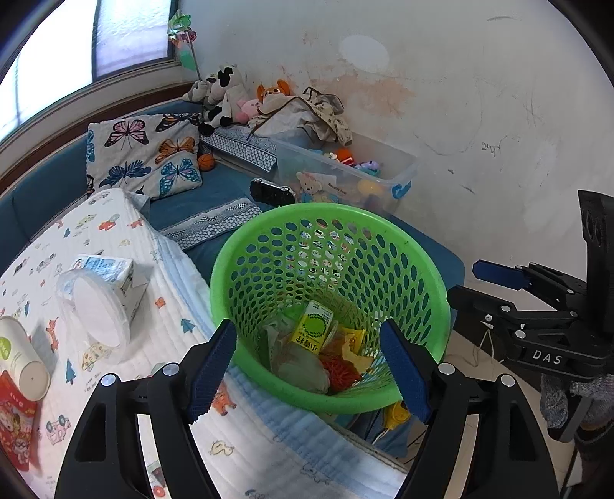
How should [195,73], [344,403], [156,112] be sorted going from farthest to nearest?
[195,73] → [156,112] → [344,403]

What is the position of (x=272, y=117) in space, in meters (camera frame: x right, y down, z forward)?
(-0.139, -0.590, 0.838)

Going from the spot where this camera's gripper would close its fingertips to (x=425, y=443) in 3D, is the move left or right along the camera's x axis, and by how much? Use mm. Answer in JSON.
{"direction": "right", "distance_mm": 32}

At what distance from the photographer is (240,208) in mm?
811

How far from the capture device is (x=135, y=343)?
0.568 ft

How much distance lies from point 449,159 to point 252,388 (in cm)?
82.4

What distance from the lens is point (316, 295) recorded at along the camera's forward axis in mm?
459

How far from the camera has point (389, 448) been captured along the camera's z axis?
1.217 ft

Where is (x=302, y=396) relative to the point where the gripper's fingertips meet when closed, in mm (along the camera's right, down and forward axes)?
(-3, 72, 34)

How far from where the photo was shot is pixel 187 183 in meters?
0.880

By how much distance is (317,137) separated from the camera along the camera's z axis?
83.3cm

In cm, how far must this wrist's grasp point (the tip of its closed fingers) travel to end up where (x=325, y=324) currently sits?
29.6

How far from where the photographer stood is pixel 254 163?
0.890 metres

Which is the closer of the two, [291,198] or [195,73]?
[291,198]

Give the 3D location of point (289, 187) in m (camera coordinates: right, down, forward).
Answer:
(-0.057, -0.255, 0.791)

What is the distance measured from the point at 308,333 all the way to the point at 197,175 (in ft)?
2.876

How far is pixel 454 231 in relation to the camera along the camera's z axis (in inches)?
29.30

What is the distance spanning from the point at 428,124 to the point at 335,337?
71.5 cm

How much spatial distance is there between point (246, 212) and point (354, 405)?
2.401 feet

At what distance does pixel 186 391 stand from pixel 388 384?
18.7 centimetres

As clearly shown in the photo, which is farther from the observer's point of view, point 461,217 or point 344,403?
point 461,217

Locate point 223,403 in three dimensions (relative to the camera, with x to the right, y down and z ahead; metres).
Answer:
(-0.065, 0.112, 0.155)

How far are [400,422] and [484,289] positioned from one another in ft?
2.211

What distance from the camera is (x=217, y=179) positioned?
3.192ft

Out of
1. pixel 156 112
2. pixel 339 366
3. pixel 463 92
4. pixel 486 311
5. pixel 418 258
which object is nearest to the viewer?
pixel 486 311

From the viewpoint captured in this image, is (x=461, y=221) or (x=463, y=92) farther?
(x=461, y=221)

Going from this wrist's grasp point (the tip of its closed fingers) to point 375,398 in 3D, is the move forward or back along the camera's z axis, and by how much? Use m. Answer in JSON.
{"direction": "forward", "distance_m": 0.037}
